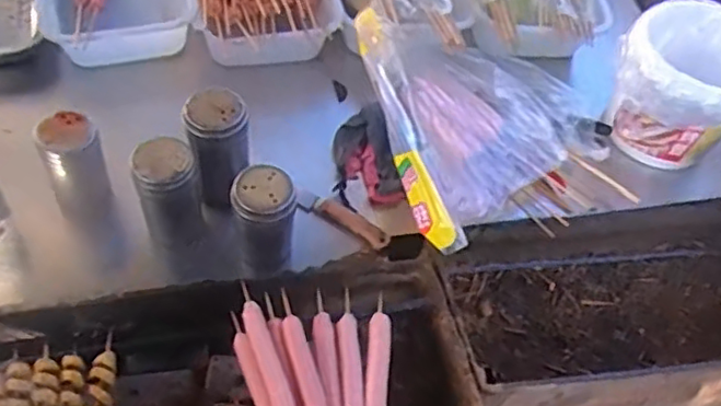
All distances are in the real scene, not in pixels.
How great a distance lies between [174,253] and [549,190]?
18.51 inches

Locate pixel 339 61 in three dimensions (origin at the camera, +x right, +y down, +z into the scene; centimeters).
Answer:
(-2.9, -18.8, 95.0)

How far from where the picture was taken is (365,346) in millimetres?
673

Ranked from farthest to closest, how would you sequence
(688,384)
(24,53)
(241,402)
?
1. (24,53)
2. (688,384)
3. (241,402)

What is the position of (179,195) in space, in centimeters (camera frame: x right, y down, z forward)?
(-18.7, -0.7, 70.8)

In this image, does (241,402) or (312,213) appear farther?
(312,213)

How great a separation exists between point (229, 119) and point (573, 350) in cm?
46.8

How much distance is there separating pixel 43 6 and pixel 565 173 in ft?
2.296

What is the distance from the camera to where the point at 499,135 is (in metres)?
0.864

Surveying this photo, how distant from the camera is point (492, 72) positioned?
91.3 centimetres

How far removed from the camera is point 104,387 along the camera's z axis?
625 mm

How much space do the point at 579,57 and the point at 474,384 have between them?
0.592 metres

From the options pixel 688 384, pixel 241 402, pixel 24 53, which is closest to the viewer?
pixel 241 402

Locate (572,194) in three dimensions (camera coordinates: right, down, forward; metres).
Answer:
(0.266, -0.009, 0.891)

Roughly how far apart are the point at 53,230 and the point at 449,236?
470 mm

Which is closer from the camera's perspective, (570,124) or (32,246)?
(32,246)

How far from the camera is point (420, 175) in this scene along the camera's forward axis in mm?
729

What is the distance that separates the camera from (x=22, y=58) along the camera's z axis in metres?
0.864

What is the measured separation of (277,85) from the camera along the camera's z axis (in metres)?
0.942

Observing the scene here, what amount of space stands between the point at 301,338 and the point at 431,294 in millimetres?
154

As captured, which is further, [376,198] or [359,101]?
[359,101]

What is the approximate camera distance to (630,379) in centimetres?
72.0

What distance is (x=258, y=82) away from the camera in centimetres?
94.1
